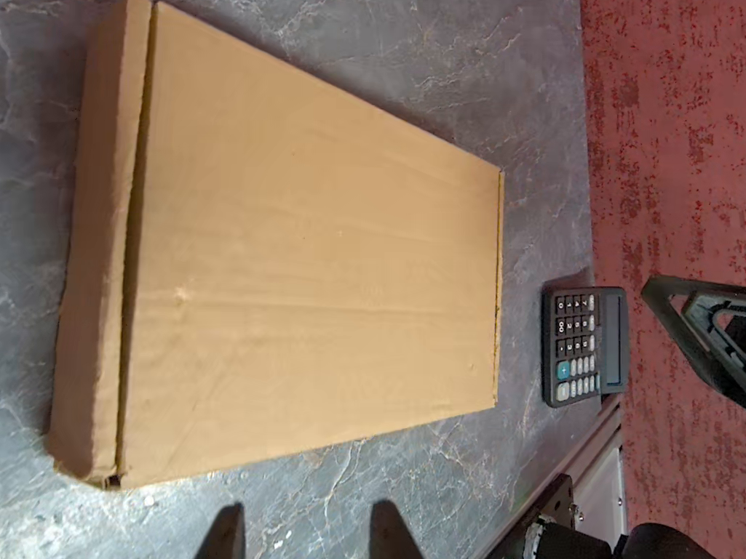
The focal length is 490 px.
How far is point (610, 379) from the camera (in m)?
0.581
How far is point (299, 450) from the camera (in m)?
0.222
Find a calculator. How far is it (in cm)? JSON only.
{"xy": [583, 312], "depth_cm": 55.3}
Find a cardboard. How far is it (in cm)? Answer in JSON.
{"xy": [287, 261], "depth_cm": 21.9}
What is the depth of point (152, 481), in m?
0.173
